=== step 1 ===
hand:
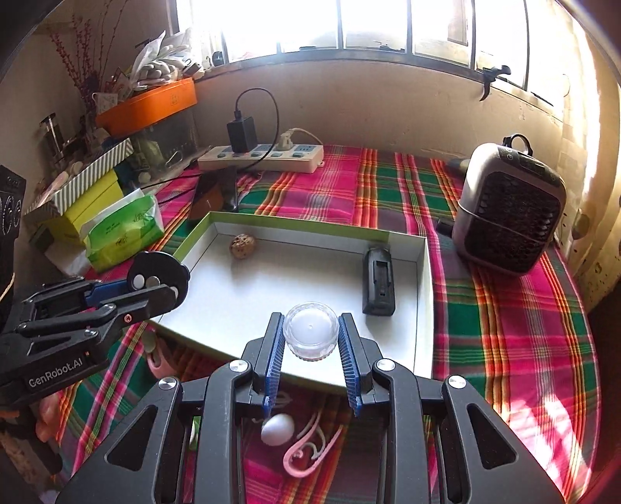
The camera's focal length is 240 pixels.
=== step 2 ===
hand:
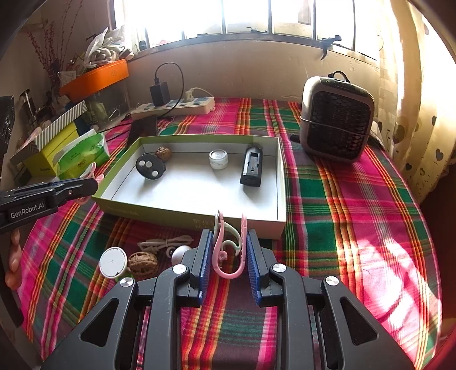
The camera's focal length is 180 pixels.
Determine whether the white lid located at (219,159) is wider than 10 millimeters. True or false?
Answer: True
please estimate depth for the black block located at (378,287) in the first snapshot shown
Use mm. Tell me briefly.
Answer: Its depth is about 194 millimeters.
